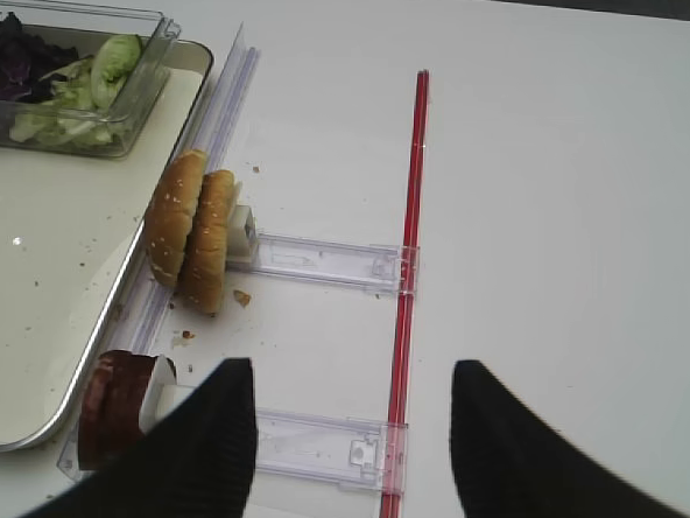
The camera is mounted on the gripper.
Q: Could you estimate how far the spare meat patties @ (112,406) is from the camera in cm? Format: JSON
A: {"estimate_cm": 28.5}
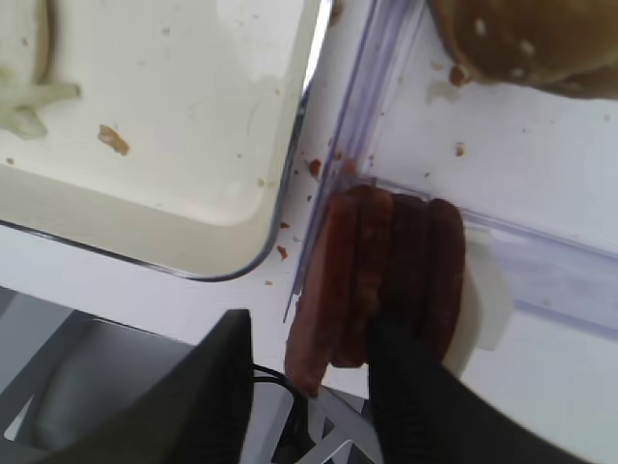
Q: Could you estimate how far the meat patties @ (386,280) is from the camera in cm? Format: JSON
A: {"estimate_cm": 12.9}
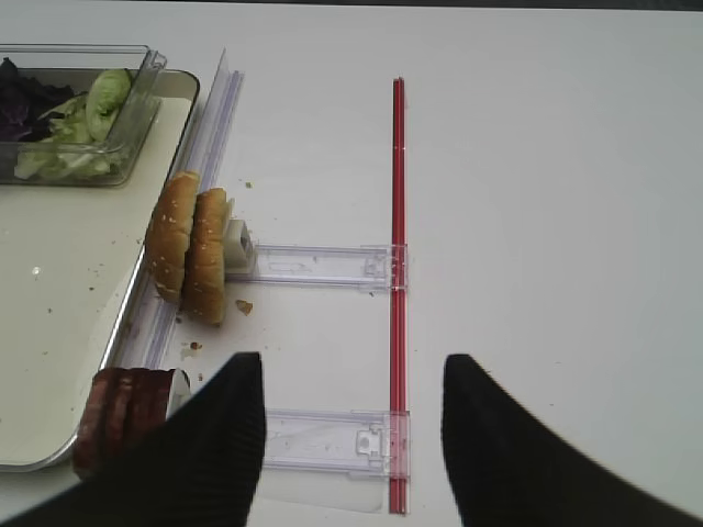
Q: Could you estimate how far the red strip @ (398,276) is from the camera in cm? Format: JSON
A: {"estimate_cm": 39.9}
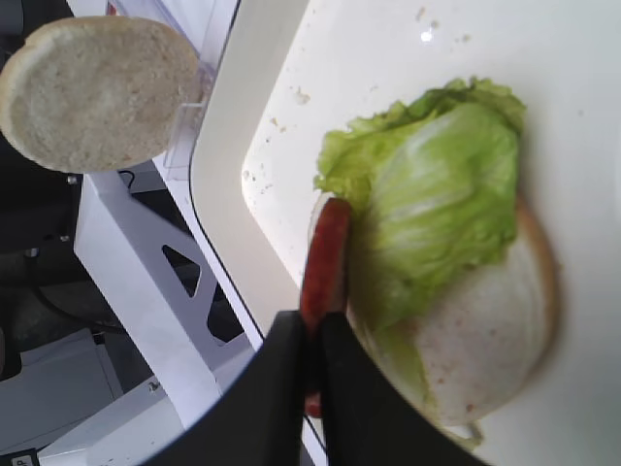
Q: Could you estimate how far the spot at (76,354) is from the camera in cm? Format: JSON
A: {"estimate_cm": 267.9}
